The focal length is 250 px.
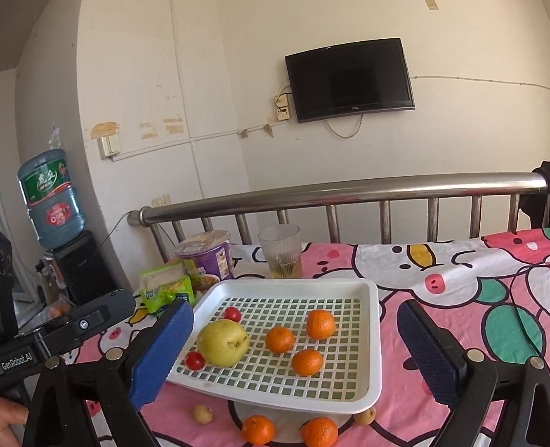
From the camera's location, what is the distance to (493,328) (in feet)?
0.820

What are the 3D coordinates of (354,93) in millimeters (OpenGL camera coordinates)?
(468, 798, -1345)

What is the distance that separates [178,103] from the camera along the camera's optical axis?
1.241 metres

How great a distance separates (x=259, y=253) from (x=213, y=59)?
1.528m

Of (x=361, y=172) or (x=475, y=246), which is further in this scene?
(x=361, y=172)

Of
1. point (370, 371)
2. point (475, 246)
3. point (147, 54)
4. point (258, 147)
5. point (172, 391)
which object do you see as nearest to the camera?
point (370, 371)

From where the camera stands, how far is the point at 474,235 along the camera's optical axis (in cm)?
53.6

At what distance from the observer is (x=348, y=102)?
1.384m

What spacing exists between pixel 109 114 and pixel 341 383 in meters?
1.185

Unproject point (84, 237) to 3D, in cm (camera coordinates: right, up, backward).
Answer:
(-81.0, -5.2, -85.4)

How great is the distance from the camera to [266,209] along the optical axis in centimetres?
72.3

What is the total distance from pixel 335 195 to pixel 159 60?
120.7cm

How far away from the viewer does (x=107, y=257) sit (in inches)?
36.49

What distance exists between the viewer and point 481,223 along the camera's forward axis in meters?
1.334

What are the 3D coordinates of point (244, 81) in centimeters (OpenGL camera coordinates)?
(-23.5, 102.7, -162.9)

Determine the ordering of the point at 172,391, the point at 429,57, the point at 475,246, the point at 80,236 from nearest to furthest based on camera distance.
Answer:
the point at 172,391 < the point at 475,246 < the point at 80,236 < the point at 429,57

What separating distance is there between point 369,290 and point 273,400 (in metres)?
0.239

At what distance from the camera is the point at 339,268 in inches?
21.01

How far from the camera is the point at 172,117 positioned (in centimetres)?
120.3

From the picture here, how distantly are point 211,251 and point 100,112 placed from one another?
84.4 centimetres

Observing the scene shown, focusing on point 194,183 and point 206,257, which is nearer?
point 206,257

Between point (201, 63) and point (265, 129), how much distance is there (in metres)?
0.666

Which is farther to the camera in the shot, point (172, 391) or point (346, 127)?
point (346, 127)
